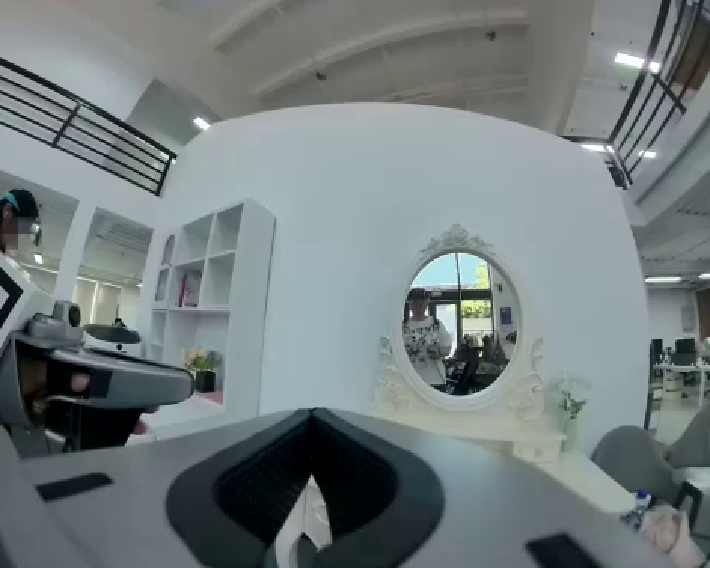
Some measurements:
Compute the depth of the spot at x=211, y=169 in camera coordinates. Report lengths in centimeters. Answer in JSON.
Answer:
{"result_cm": 184.7}
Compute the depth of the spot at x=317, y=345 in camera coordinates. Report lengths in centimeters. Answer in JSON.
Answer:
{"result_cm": 108.8}
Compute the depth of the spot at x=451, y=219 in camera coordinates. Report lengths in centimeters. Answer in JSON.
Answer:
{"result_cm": 98.9}
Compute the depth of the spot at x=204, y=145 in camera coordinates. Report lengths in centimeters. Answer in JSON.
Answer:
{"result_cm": 207.6}
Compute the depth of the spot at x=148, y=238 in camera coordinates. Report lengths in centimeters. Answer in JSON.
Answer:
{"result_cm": 234.0}
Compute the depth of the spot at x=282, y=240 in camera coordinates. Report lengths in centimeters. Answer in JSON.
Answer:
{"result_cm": 130.8}
